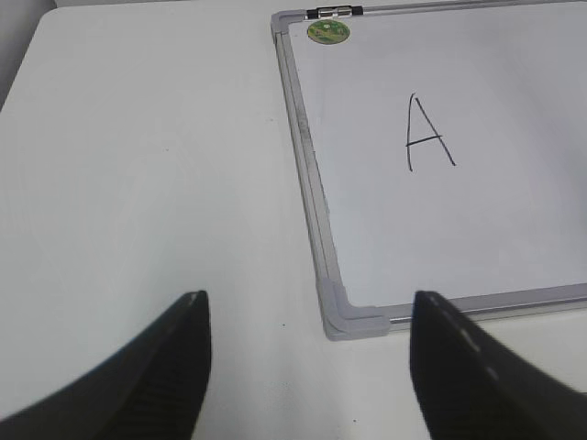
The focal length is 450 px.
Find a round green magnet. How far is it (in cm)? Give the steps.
Pixel: (325, 31)
Opposite edges: (307, 32), (349, 32)
Size in the image = 349 - 307 = 42 px
Real size ~ 4.8 cm
Depth = focal length * real size / size in the image = 450 * 4.8 / 42 = 51.4 cm
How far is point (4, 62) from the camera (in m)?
0.49
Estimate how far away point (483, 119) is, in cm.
43.6
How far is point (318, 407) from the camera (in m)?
0.29
